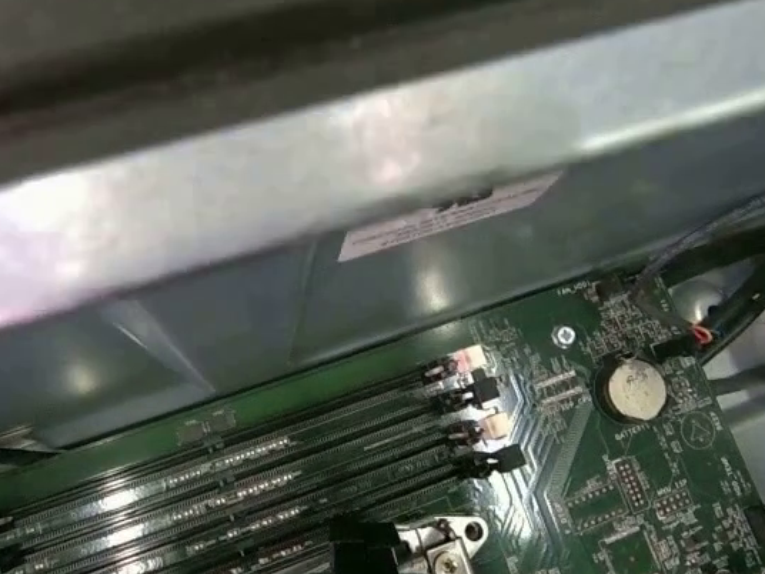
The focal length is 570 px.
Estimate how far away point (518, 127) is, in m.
0.032
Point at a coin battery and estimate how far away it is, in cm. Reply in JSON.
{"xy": [628, 387], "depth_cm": 18.2}
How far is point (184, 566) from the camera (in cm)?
16.3
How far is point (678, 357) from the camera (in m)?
0.194
